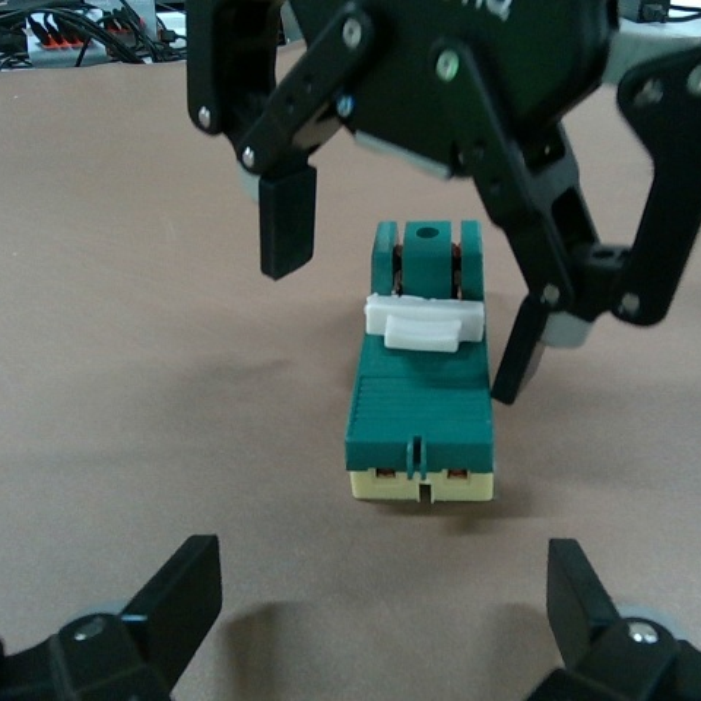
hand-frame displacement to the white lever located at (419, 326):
0.010 metres right; 0.070 metres up; 0.020 metres forward
